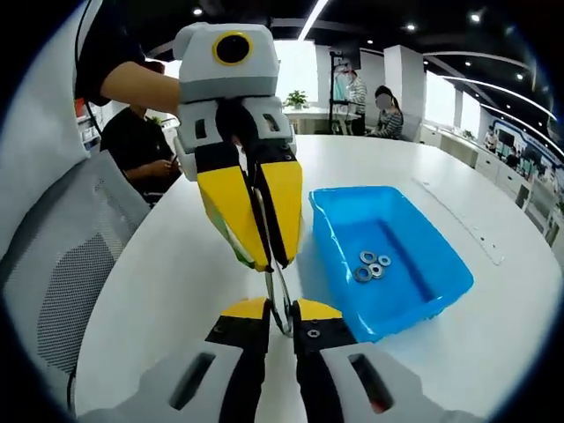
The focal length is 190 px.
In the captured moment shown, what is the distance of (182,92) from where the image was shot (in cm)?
10.1

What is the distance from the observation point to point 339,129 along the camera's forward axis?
82.87 inches

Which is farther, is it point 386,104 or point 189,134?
point 386,104

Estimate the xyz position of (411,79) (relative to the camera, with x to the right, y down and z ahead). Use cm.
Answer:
(275.9, -289.8, 243.3)

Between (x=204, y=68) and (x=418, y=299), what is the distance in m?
0.27

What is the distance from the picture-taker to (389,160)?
46.7cm

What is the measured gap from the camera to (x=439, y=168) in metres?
0.45

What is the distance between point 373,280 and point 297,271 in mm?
79

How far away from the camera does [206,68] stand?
9.1 cm

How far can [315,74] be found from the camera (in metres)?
3.36

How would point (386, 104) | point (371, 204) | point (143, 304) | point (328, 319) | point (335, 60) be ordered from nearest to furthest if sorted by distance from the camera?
1. point (328, 319)
2. point (143, 304)
3. point (371, 204)
4. point (335, 60)
5. point (386, 104)

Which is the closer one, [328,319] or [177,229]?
[328,319]

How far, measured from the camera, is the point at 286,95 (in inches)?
143.81

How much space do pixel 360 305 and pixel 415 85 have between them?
4.66 m

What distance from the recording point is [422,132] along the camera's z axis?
2.30m

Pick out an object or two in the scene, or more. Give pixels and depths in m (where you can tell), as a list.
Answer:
- grey mesh chair (70, 263)
- container (415, 304): 0.131 m

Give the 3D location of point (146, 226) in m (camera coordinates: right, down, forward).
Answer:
(-0.228, 0.020, 0.250)

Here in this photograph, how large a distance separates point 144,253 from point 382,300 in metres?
0.29
